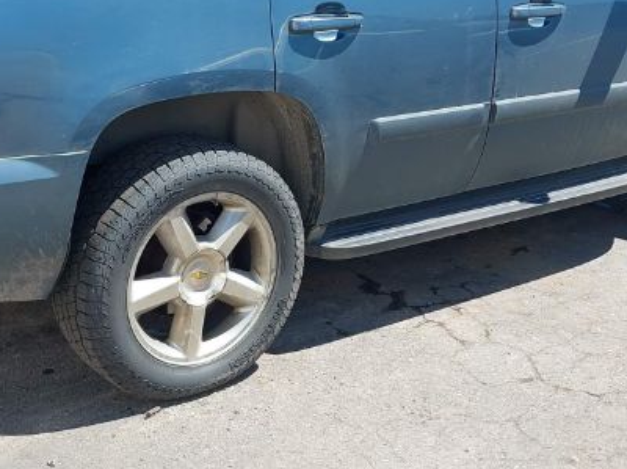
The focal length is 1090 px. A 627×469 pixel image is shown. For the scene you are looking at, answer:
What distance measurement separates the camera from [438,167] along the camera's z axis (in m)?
4.15

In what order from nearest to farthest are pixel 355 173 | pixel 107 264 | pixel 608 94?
pixel 107 264
pixel 355 173
pixel 608 94

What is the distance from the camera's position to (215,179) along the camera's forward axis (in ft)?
11.2

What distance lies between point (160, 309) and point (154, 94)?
928mm

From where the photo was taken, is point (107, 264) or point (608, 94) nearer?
point (107, 264)

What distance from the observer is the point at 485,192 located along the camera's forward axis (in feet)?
14.8

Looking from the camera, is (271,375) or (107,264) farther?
(271,375)

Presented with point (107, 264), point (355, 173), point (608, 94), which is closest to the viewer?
point (107, 264)

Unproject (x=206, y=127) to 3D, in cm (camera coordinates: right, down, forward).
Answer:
(-36, -36, 367)

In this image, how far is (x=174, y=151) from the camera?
133 inches

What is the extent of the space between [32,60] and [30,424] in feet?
3.94

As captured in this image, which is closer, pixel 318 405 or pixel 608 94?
pixel 318 405

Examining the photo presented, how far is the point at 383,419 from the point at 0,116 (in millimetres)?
1580

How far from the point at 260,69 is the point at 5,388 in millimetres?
1377

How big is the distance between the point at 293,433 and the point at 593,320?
1.54m

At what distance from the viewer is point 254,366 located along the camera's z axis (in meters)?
3.94

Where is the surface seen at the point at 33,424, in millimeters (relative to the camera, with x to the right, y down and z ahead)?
(-889, 603, 3454)

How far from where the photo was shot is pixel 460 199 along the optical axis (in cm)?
440

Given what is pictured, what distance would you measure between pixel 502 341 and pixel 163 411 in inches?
54.0

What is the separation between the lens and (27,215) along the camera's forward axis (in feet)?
10.1

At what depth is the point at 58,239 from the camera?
10.4 feet

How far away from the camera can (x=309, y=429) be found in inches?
139

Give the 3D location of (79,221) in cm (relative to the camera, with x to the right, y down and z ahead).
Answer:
(-72, -4, 329)
